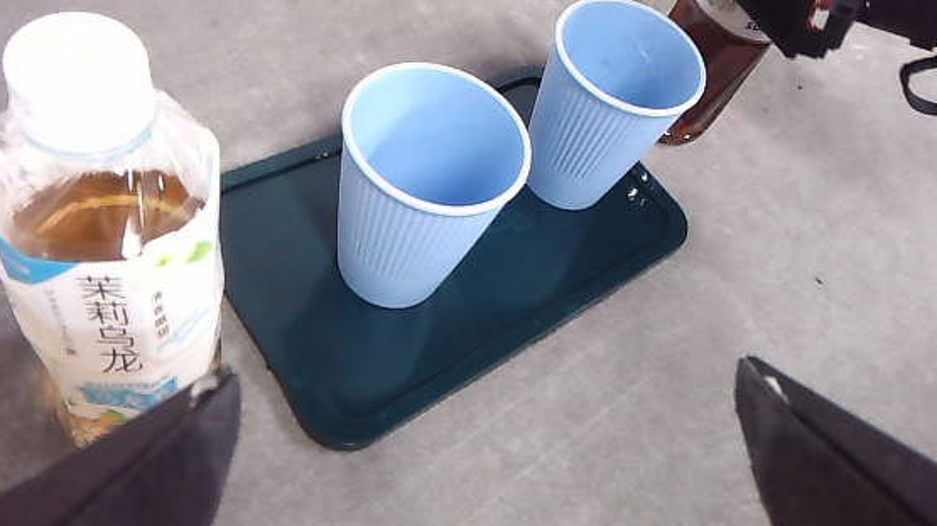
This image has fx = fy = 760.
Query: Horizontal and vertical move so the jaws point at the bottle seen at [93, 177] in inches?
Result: 3.9 inches to the left and 0.4 inches up.
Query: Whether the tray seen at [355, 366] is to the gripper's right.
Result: No.
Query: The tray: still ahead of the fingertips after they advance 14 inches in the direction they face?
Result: No.
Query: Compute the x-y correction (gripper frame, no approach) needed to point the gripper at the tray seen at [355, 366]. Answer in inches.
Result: 2.6 inches to the left and 5.3 inches down.
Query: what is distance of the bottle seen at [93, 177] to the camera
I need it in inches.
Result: 7.5 inches.
